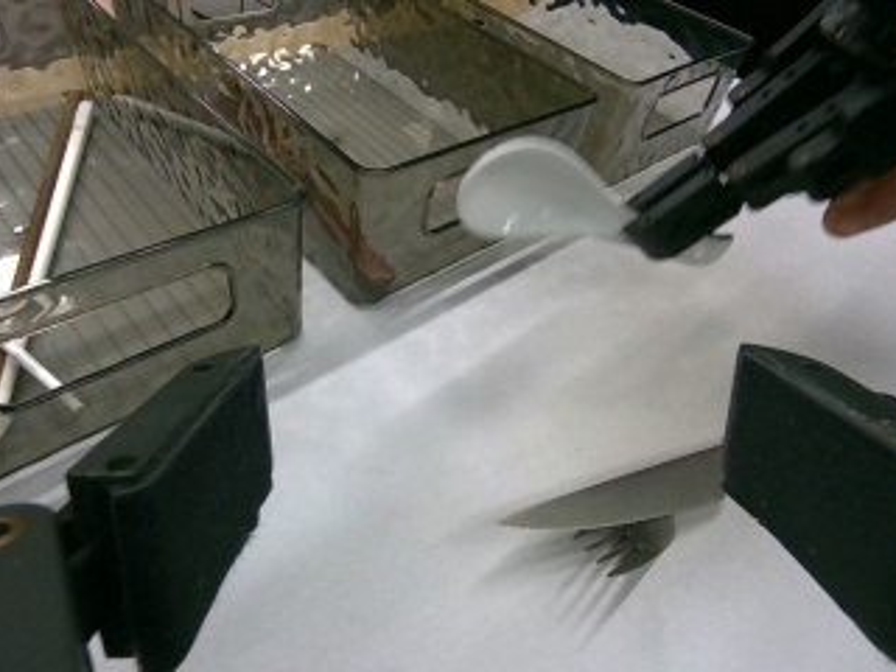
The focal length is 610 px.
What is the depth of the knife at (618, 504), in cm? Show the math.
Actual size ≈ 1.6 cm
Edges: (610, 478), (624, 521)
Apparent size = √((624 - 610)² + (521 - 478)²) = 45 px
Distance = focal length · actual size / apparent size = 610 · 1.6 / 45 = 21.7 cm
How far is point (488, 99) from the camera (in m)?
0.376
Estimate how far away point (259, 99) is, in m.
0.275
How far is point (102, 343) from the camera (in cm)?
25.3
